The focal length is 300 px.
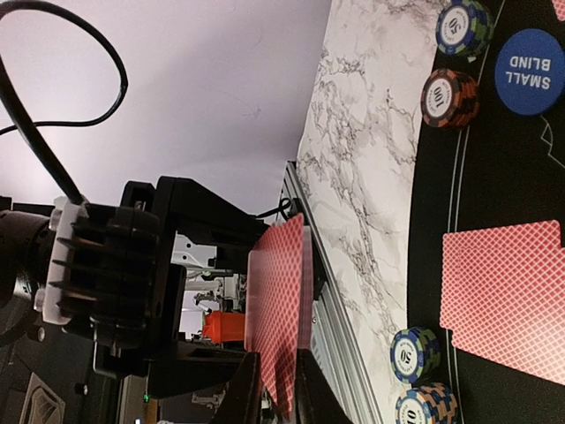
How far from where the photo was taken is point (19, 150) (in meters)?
0.554

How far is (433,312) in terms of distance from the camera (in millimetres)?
183

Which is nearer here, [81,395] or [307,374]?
[307,374]

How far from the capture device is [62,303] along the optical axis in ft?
0.188

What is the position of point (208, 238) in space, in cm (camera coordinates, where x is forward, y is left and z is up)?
(15.5, 3.4, -1.5)

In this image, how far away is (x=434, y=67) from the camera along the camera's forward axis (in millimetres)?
189

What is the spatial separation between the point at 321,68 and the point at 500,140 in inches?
14.65

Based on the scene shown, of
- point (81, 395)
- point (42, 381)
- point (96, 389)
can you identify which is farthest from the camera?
point (96, 389)

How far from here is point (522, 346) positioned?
0.352 ft

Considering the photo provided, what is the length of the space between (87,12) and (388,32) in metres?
0.503

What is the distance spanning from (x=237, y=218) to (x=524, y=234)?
6.00 inches

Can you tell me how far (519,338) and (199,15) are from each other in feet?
1.909

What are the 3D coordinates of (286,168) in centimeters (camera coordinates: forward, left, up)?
(65.9, -2.5, 9.1)

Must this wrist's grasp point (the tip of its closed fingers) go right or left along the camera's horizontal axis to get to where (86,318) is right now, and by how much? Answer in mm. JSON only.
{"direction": "left", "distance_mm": 45}

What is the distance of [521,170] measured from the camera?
12.2 cm

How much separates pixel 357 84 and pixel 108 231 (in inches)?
13.20

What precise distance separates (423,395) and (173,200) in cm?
18.1

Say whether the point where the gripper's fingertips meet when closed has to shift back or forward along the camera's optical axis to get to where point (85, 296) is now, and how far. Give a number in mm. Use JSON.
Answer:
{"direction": "back", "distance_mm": 35}

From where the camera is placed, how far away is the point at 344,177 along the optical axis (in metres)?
0.359

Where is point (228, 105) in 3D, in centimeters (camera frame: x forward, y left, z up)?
(56.4, 9.1, 20.3)

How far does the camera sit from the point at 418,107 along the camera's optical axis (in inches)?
8.50

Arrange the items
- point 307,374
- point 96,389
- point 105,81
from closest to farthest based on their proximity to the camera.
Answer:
point 307,374
point 105,81
point 96,389

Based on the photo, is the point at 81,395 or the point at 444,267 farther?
the point at 81,395

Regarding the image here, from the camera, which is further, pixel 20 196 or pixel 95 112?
pixel 20 196

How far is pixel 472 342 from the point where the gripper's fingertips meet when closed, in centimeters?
12.8

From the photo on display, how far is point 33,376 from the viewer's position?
6.942 ft

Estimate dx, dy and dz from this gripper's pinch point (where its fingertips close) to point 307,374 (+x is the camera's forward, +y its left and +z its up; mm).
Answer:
(-18, -8, 6)
